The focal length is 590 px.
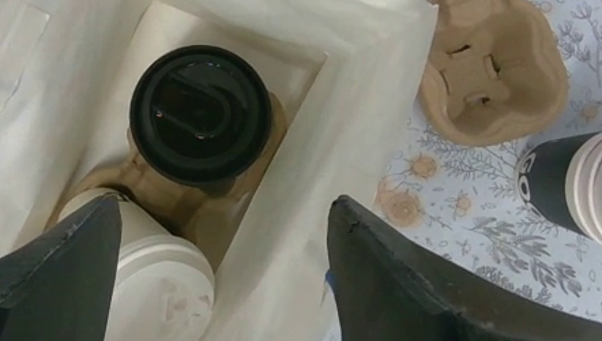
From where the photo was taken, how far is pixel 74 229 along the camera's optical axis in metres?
0.112

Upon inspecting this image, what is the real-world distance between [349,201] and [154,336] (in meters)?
0.264

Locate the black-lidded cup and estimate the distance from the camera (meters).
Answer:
[203, 111], 0.354 meters

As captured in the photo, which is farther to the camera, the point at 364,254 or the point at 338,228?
the point at 338,228

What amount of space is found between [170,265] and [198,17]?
219 mm

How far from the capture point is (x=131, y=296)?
0.345 metres

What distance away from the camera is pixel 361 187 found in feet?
0.796

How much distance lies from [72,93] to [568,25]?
16.17 inches

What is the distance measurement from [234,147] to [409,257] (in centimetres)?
26.1

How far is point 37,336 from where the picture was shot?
0.087m

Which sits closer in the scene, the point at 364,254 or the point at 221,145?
the point at 364,254

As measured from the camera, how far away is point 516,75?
0.478 metres

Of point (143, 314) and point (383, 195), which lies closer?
point (143, 314)

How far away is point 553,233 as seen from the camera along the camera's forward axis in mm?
524

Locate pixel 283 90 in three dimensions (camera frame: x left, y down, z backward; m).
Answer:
(0.015, -0.066, -0.485)

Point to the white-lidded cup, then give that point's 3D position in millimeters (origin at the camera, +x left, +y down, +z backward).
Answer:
(165, 306), at (84, 83, -362)

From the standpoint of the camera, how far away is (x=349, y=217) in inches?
5.18

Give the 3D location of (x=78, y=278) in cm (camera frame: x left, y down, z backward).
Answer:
(4.2, 2.1, -10.9)

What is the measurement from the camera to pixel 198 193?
439 mm
